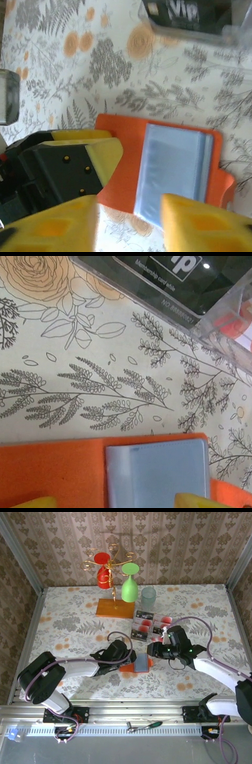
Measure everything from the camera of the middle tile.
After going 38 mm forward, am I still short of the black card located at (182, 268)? yes
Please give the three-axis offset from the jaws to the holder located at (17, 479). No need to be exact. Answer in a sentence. Shift 38 mm to the left, 6 mm up and 8 mm forward.
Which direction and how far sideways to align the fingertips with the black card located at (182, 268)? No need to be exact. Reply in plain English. Roughly 36 mm to the right for the black card located at (182, 268).
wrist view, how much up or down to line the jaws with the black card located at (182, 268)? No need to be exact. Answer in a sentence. Nudge it 82 mm up.
